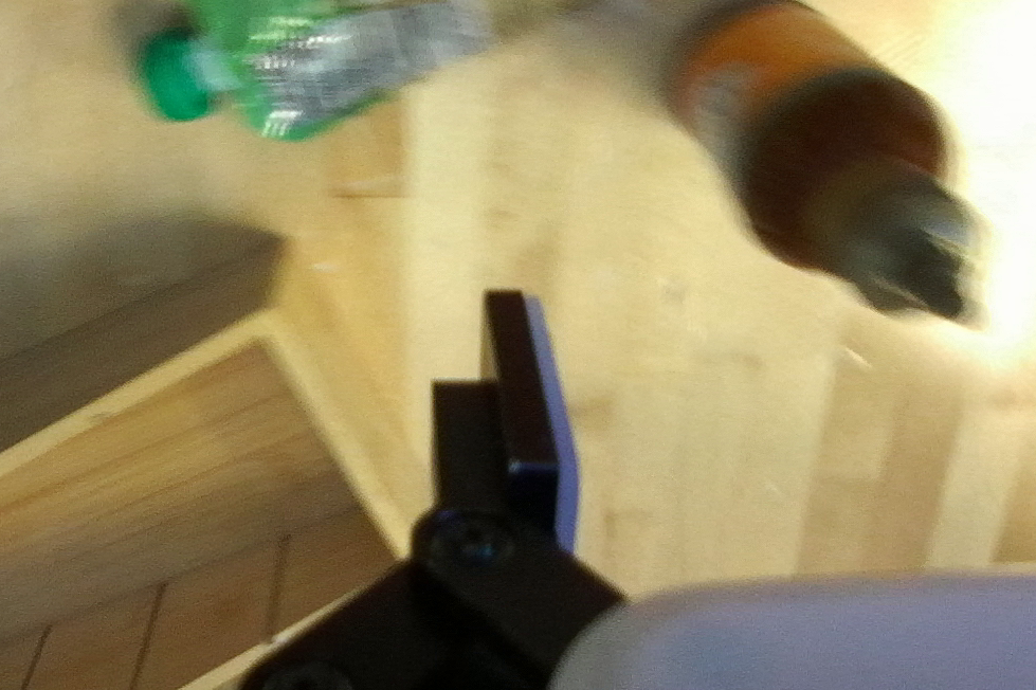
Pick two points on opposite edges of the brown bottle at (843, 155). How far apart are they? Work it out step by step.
Real size ≈ 5.4 cm
Opposite edges: (770, 252), (902, 80)
Size in the image = sqrt((902 - 770)^2 + (252 - 80)^2) = 217 px
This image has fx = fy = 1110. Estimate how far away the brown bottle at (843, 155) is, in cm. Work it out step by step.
Depth = focal length * real size / size in the image = 1110 * 5.4 / 217 = 27.6 cm
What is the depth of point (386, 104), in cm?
39.5
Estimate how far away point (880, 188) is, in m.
0.254
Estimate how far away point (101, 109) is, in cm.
39.8
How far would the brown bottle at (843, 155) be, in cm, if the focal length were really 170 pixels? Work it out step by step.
Depth = focal length * real size / size in the image = 170 * 5.4 / 217 = 4.2 cm
